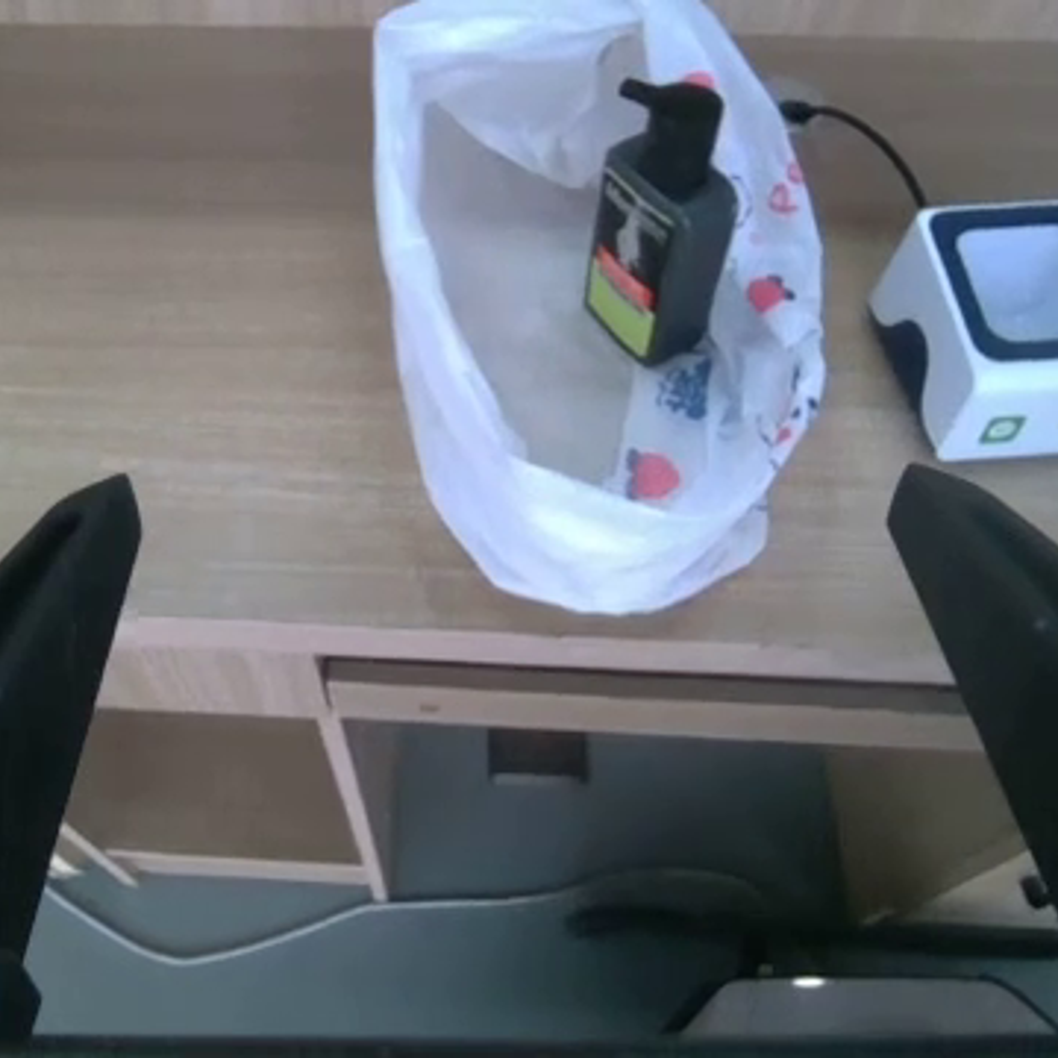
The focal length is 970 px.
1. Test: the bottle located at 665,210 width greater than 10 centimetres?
nope
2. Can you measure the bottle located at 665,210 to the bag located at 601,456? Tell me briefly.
My estimate is 11.3 centimetres.
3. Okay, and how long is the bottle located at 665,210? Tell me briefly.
Around 12.9 centimetres, longest side.
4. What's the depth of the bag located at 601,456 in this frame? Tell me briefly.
That's 45.9 centimetres.
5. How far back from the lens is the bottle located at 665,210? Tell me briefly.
41.6 centimetres, roughly.
